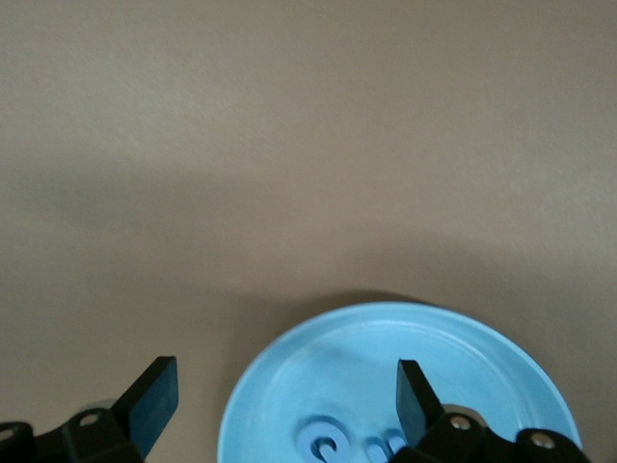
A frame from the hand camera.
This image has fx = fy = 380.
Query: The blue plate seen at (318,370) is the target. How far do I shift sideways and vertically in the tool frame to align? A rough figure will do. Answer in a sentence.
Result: The in-plane displacement from the gripper axis to the blue plate seen at (318,370) amounts to 1 centimetre to the right and 2 centimetres down.
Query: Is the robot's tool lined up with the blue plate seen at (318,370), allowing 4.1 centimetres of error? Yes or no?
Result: yes
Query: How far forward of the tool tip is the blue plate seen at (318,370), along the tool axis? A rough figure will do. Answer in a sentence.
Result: To be level with the blue plate seen at (318,370), the gripper must still advance 5 centimetres.
